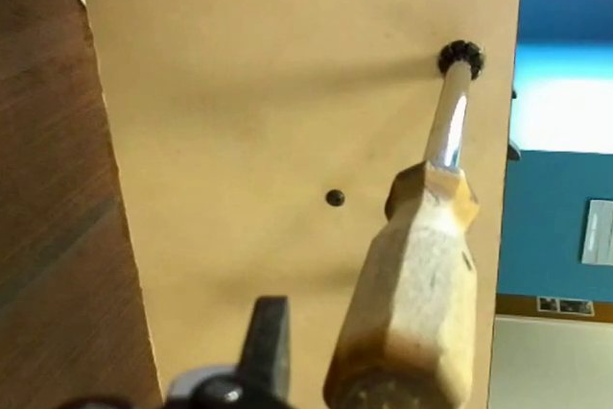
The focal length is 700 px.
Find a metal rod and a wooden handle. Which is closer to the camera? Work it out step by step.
Metal rod: at (443, 143), depth ≈ 31.3 cm
Wooden handle: at (397, 388), depth ≈ 16.8 cm
Comparison: 16.8 < 31.3
Answer: wooden handle
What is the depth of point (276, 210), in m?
0.547
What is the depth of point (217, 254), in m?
0.580
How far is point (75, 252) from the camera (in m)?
1.645
